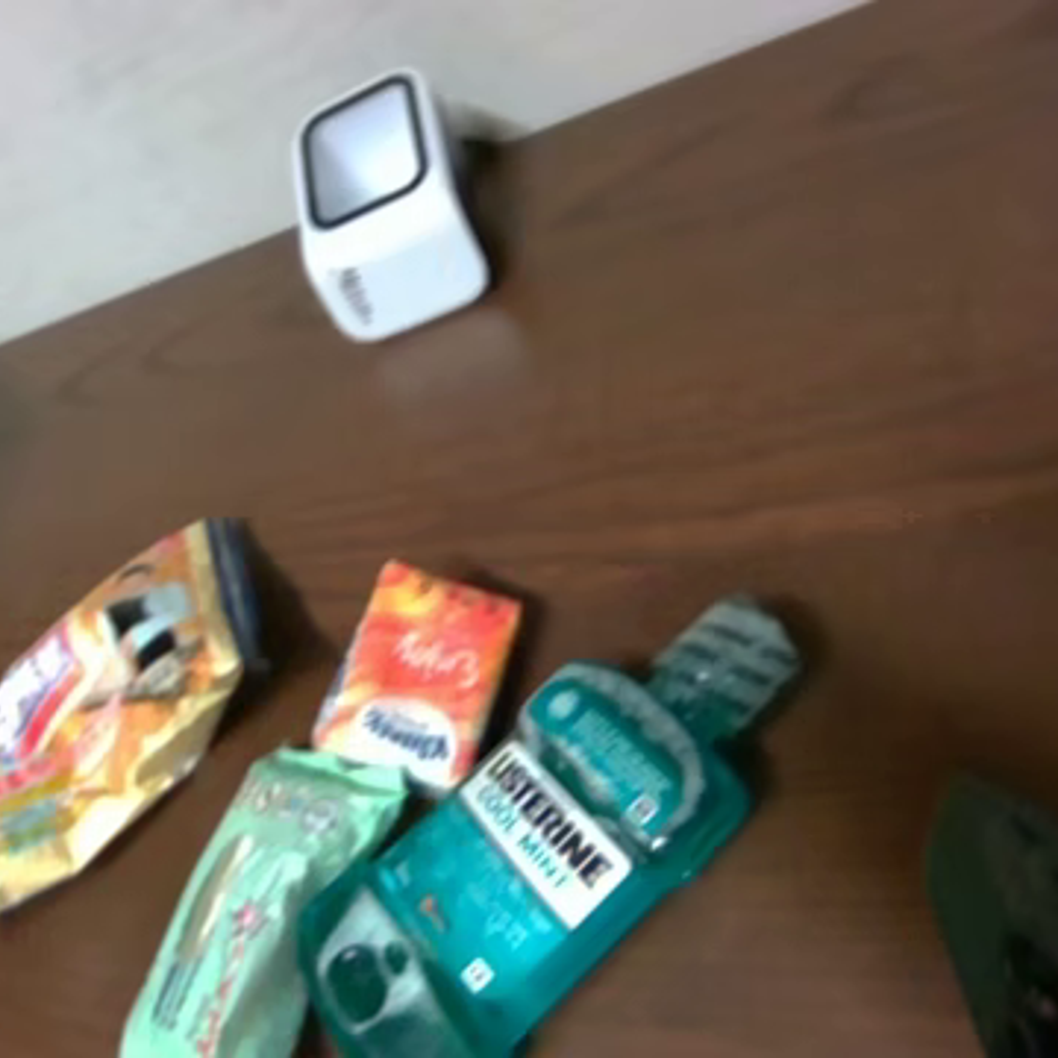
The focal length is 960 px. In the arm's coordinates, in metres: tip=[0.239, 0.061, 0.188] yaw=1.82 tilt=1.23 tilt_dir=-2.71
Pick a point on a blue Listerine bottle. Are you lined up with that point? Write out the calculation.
Blue Listerine bottle: at (454, 936)
Going straight down, the gripper lands: below the picture
Error right in the picture: about -0.074 m
Error up in the picture: about 0.057 m
Picture right, in the arm's axes = (cos(yaw), sin(yaw)) = (cos(1.82), sin(1.82)) = (-0.247, 0.969)
Picture up, in the arm's axes = (-sin(yaw), cos(yaw)) = (-0.969, -0.247)
Move = error right * picture right + error up * picture up = -0.074 * (-0.247, 0.969) + 0.057 * (-0.969, -0.247) = (-0.037, -0.086) m
Target = tip + move = (0.239, 0.061) + (-0.037, -0.086) = (0.202, -0.025) m
Distance to move = sqrt((-0.037)^2 + (-0.086)^2) = 0.094 m
Lined up (within 0.02 m)? 0.094 >= 0.02, so no
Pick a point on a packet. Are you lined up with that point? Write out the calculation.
Packet: at (110, 700)
Going straight down, the gripper lands: below the picture
Error right in the picture: about -0.219 m
Error up in the picture: about 0.167 m
Picture right, in the arm's axes = (cos(yaw), sin(yaw)) = (cos(1.82), sin(1.82)) = (-0.247, 0.969)
Picture up, in the arm's axes = (-sin(yaw), cos(yaw)) = (-0.969, -0.247)
Move = error right * picture right + error up * picture up = -0.219 * (-0.247, 0.969) + 0.167 * (-0.969, -0.247) = (-0.108, -0.253) m
Target = tip + move = (0.239, 0.061) + (-0.108, -0.253) = (0.131, -0.192) m
Distance to move = sqrt((-0.108)^2 + (-0.253)^2) = 0.275 m
Lined up (within 0.02 m)? 0.275 >= 0.02, so no
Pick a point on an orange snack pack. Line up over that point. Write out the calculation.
Orange snack pack: at (404, 718)
Going straight down, the gripper lands: below the picture
Error right in the picture: about -0.090 m
Error up in the picture: about 0.129 m
Picture right, in the arm's axes = (cos(yaw), sin(yaw)) = (cos(1.82), sin(1.82)) = (-0.247, 0.969)
Picture up, in the arm's axes = (-sin(yaw), cos(yaw)) = (-0.969, -0.247)
Move = error right * picture right + error up * picture up = -0.090 * (-0.247, 0.969) + 0.129 * (-0.969, -0.247) = (-0.103, -0.119) m
Target = tip + move = (0.239, 0.061) + (-0.103, -0.119) = (0.136, -0.058) m
Distance to move = sqrt((-0.103)^2 + (-0.119)^2) = 0.157 m
Already lined up (within 0.02 m)? 0.157 >= 0.02, so no
